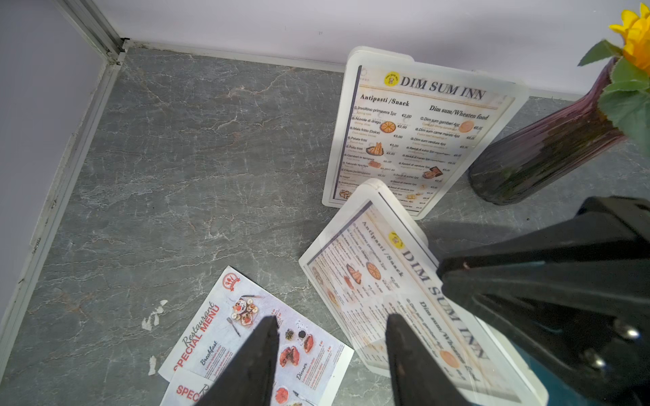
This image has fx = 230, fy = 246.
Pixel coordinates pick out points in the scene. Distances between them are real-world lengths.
The distance from the spot at pixel (145, 222) to the spot at pixel (109, 33) is 36 cm.
Judging by eye, the spot at pixel (145, 222) is 34 cm from the camera.
From the viewpoint of this photo, the spot at pixel (577, 263) is 9 cm away.
Out of the spot at pixel (170, 341) and the spot at pixel (309, 158), the one further from the camera is the spot at pixel (309, 158).
The scene depth at the spot at pixel (109, 33) is 43 cm.
Between the spot at pixel (577, 263) and the spot at pixel (173, 216), the distance is 41 cm.
Seen from the camera, of the spot at pixel (173, 216) and the spot at pixel (478, 26) the further one is the spot at pixel (478, 26).
